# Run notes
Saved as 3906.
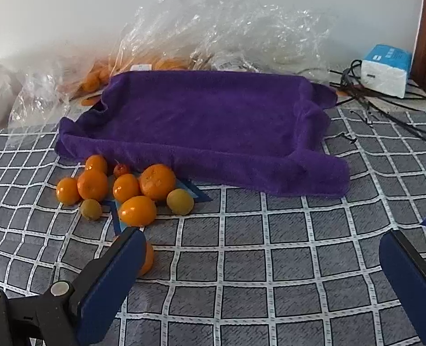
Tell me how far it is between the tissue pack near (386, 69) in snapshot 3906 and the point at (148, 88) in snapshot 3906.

Straight-line distance, the tissue pack near (386, 69) in snapshot 3906 to the point at (148, 88) in snapshot 3906: 425 mm.

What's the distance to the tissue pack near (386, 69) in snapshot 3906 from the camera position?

The tissue pack near (386, 69) in snapshot 3906 is at a depth of 386 mm.

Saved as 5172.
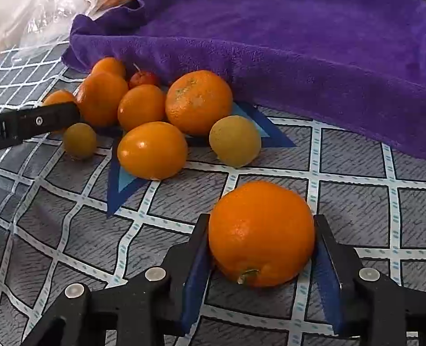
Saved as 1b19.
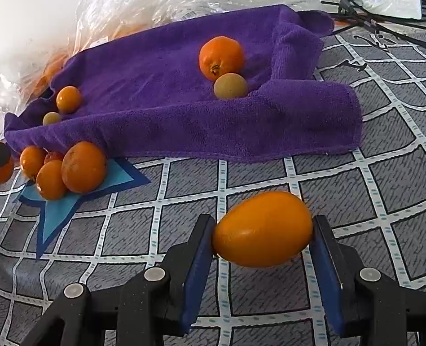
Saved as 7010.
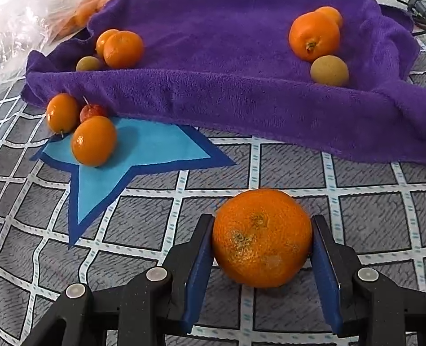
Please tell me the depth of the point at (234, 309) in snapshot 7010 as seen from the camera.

The depth of the point at (234, 309) in snapshot 7010 is 112 mm.

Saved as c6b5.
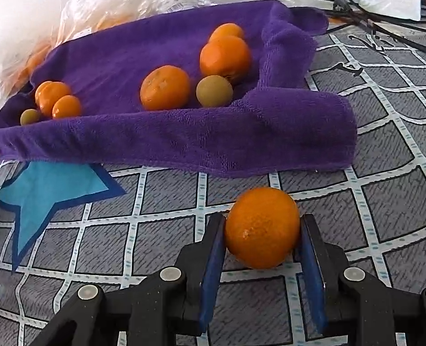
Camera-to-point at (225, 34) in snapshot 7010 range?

The point at (225, 34) in snapshot 7010 has a depth from the camera of 255 mm.

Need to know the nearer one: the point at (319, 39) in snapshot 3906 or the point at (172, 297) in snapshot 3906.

Of the point at (172, 297) in snapshot 3906 and the point at (319, 39) in snapshot 3906, the one nearer the lens is the point at (172, 297) in snapshot 3906.

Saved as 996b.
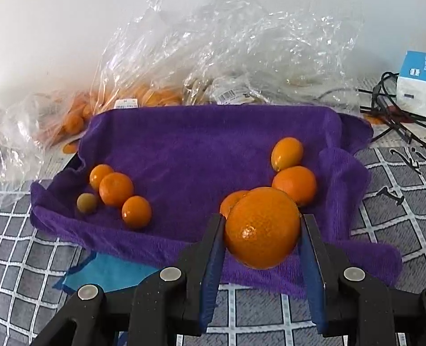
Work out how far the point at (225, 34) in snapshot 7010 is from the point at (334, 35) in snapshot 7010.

distance from the point at (225, 34) in snapshot 7010 to the point at (334, 35) in snapshot 7010 is roughly 117 mm

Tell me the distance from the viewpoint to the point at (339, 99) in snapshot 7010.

The point at (339, 99) in snapshot 7010 sits 132 mm from the camera.

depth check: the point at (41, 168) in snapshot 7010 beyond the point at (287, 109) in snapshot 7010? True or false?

true

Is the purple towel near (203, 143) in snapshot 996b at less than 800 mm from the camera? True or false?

true

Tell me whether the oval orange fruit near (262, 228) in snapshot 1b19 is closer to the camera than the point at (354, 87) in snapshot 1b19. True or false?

true

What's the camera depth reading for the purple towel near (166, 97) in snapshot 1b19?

The purple towel near (166, 97) in snapshot 1b19 is at a depth of 257 mm.

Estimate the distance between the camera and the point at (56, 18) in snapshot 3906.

Seen from the camera, the point at (56, 18) in snapshot 3906 lies at a depth of 529 mm.

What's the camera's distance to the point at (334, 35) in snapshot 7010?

The image puts the point at (334, 35) in snapshot 7010 at a depth of 177 mm.

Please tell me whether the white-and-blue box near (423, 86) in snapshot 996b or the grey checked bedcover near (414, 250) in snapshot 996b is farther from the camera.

Of the white-and-blue box near (423, 86) in snapshot 996b and the grey checked bedcover near (414, 250) in snapshot 996b, the more distant from the viewpoint is the white-and-blue box.

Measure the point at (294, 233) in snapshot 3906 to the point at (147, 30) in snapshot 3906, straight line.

The point at (147, 30) in snapshot 3906 lies at a distance from the point at (294, 233) in snapshot 3906 of about 479 mm.

